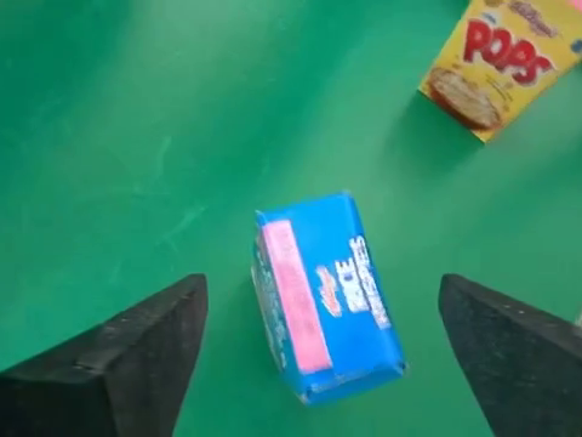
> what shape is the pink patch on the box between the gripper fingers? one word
rectangular
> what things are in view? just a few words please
two small cereal boxes, dark gripper fingers, green surface
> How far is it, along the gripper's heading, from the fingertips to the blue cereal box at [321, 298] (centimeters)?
2.4 cm.
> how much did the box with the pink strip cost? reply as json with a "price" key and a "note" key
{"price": null, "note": "can't tell the price from the photo"}
